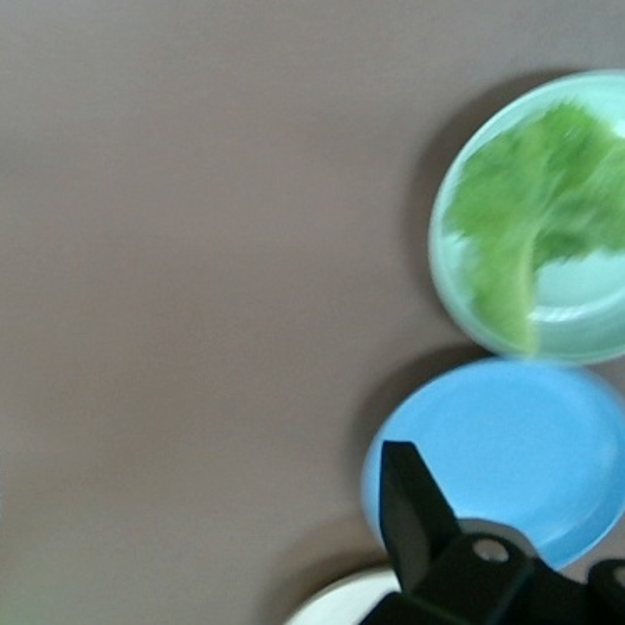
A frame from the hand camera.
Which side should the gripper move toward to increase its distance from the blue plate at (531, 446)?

left

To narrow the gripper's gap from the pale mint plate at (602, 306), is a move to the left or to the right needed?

right

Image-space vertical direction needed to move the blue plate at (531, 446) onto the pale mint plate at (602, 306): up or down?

up

